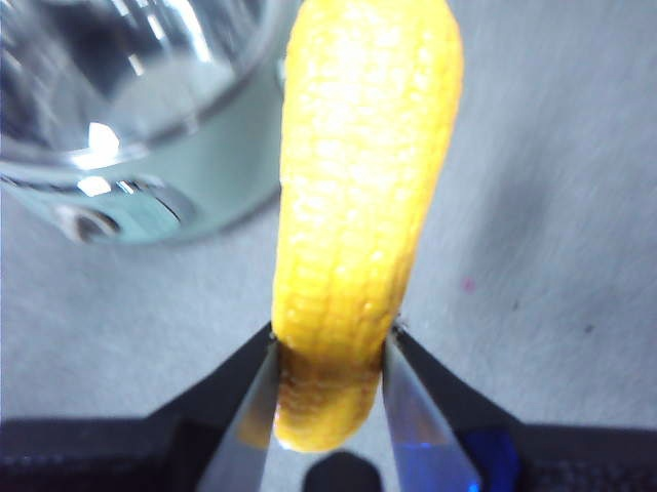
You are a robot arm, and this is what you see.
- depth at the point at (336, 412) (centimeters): 12.1
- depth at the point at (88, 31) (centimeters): 34.3
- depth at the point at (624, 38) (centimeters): 41.1
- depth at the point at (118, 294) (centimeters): 36.1
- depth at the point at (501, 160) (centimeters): 38.1
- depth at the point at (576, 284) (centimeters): 34.5
